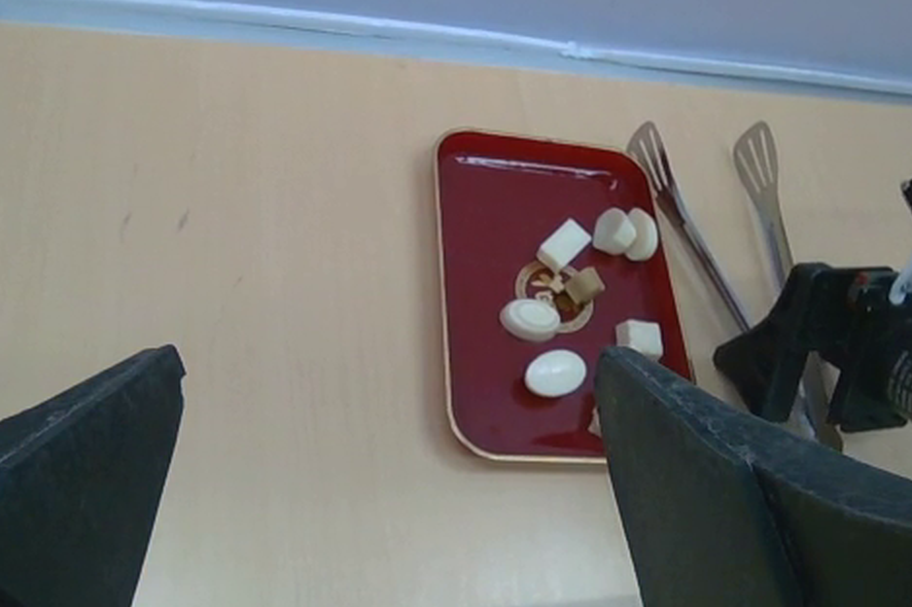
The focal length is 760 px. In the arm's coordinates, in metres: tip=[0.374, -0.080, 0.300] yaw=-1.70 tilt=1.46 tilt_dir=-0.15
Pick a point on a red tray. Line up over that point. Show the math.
Red tray: at (510, 189)
Spot straight below the gripper: (277, 605)
Offset right in the picture ≈ 0.138 m
Offset up in the picture ≈ 0.282 m
Picture right, in the arm's axes = (cos(yaw), sin(yaw)) = (cos(-1.70), sin(-1.70)) = (-0.129, -0.992)
Picture up, in the arm's axes = (-sin(yaw), cos(yaw)) = (0.992, -0.129)
Move = offset right × picture right + offset up × picture up = 0.138 × (-0.129, -0.992) + 0.282 × (0.992, -0.129) = (0.262, -0.173) m
New position = tip + move = (0.374, -0.080) + (0.262, -0.173) = (0.636, -0.253) m
Distance to move = √(0.262² + (-0.173)²) = 0.314 m
Already lined up (within 0.02 m)? 0.314 ≥ 0.02, so no
